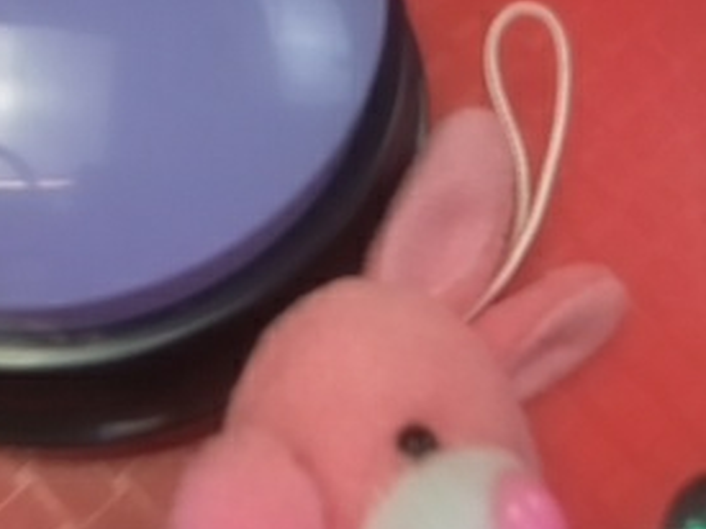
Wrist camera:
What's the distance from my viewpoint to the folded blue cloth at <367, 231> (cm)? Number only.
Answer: Not in the image
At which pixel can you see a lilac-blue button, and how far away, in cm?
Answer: <44, 32>, 8.1 centimetres
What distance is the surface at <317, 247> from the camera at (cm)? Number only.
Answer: 8.8
